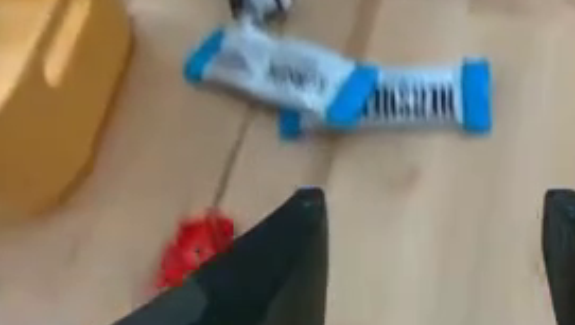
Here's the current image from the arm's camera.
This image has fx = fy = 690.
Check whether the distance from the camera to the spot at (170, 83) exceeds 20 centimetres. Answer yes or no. yes
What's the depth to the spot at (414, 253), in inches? about 10.7 inches
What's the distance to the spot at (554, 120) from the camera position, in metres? about 0.283 metres
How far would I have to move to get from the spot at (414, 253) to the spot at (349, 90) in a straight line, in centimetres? about 7.4 centimetres
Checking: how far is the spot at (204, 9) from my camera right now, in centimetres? about 35.4 centimetres
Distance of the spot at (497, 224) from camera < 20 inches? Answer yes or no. yes
